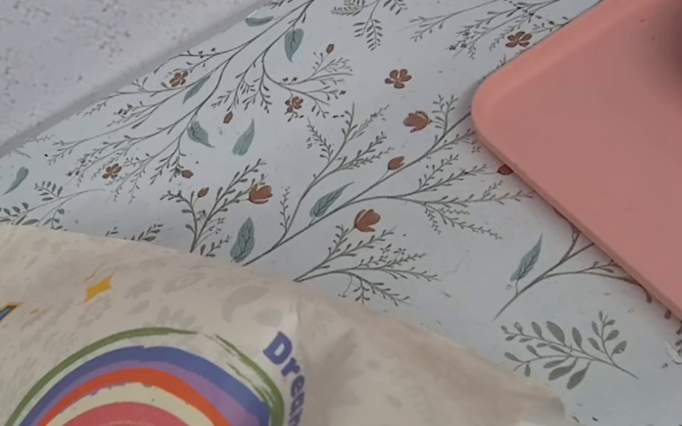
Camera-wise, the point at (x=676, y=169) or the point at (x=48, y=18), which is closer? Reply in plain English.
Between the point at (x=676, y=169) and the point at (x=48, y=18), the one more in the foreground is the point at (x=676, y=169).

What distance separates the point at (x=225, y=219) from the point at (x=169, y=210) in mm? Reply in plain English.
Straight-line distance, the point at (x=225, y=219) to the point at (x=169, y=210): 45 millimeters.

What distance is there between the point at (x=676, y=169) and the point at (x=563, y=237) in mm? Reply in plain English.
The distance from the point at (x=676, y=169) to the point at (x=563, y=237) is 61 millimeters.

Camera-to-point at (x=480, y=314) range in mm? Reply in plain English.
The range from the camera to the point at (x=480, y=314) is 312 millimeters.

Estimate how far from the lens the point at (x=225, y=219) is. Answer in mm. Reply in plain English.
The point at (x=225, y=219) appears at a camera distance of 382 millimeters.

Give me the range from the camera to the point at (x=431, y=269). Answer in mm. Reply in plain English.
The point at (x=431, y=269) is at a depth of 333 millimeters.

